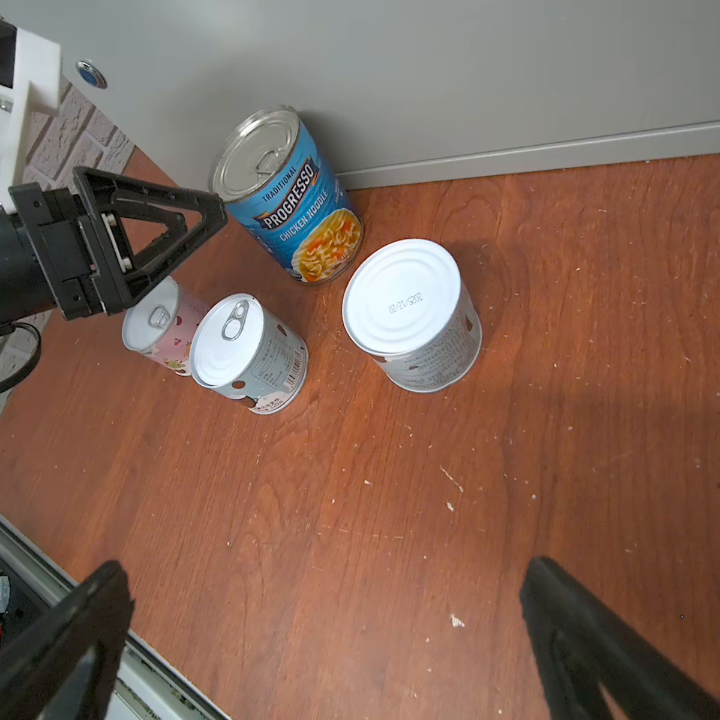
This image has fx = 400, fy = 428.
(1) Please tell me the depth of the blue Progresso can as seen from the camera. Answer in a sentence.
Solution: The depth is 0.296 metres.
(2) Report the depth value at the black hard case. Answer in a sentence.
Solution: I can't find the black hard case in this picture.
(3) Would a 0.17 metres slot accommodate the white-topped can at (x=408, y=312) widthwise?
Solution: Yes.
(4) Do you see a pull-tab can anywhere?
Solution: Yes.
